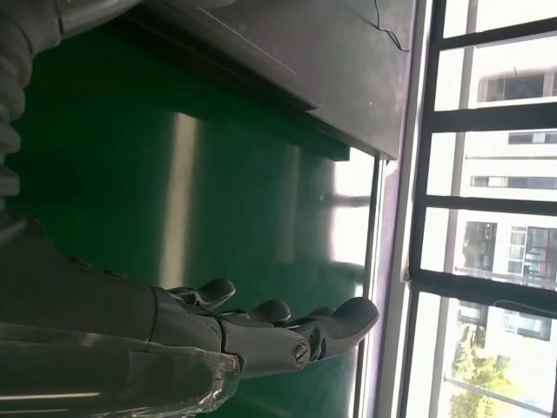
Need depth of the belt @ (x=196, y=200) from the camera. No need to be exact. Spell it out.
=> Forty-one centimetres.
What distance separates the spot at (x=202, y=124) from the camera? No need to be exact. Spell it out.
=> Forty-one centimetres.
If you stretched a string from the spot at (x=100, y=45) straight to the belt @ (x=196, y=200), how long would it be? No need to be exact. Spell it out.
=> Seventeen centimetres.
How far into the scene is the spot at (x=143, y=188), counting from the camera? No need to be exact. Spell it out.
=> Thirty-six centimetres.
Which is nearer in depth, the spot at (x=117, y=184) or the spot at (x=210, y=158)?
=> The spot at (x=117, y=184).
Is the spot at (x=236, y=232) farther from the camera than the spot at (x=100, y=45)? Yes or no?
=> Yes.
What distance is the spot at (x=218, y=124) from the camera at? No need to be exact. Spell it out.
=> Forty-three centimetres.
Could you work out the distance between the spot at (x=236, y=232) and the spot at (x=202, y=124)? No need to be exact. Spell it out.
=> Fourteen centimetres.
